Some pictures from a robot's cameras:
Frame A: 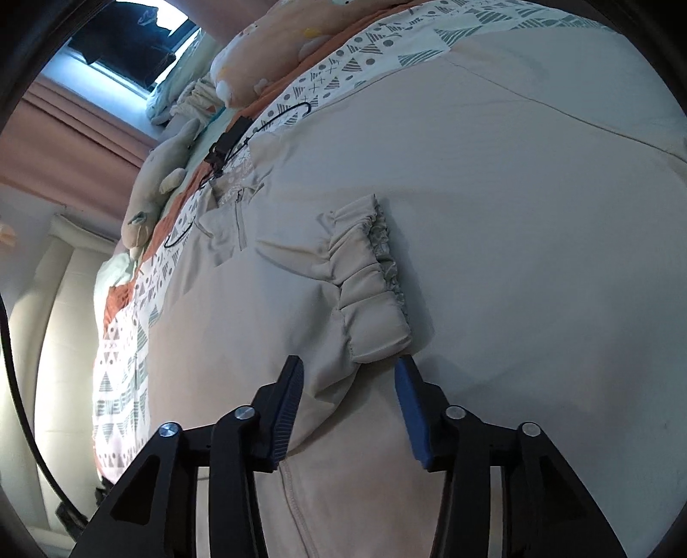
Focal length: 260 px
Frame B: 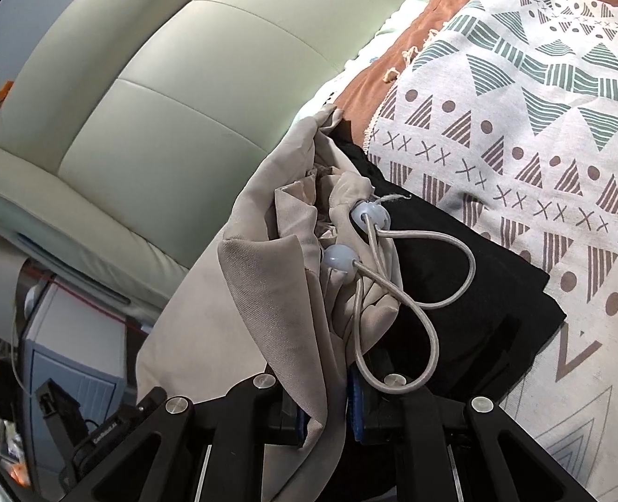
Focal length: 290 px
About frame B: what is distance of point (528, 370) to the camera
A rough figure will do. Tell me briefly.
It's about 130 millimetres away.
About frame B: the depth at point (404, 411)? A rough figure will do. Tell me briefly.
It's 65 millimetres away.
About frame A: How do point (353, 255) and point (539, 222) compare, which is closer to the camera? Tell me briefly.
Closer: point (539, 222)
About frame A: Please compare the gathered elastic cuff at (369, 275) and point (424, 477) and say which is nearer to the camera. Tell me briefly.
Pretty sure it's point (424, 477).
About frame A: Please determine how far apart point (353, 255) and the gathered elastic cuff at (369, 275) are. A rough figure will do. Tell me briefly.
Roughly 17 millimetres in a straight line.
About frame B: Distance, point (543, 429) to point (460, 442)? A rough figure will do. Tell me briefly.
My estimate is 124 millimetres.
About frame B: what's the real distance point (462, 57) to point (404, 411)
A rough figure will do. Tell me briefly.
Close to 344 millimetres.
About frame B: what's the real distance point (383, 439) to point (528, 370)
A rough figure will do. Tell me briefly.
I'd say 136 millimetres.
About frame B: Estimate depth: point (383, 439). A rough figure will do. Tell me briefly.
Roughly 66 millimetres.
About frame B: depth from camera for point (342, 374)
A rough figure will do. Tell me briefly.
I'd estimate 87 millimetres.
